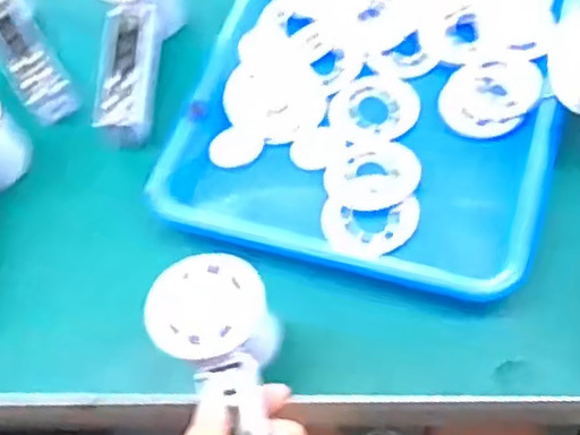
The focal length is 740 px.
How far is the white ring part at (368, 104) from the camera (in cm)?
53.7
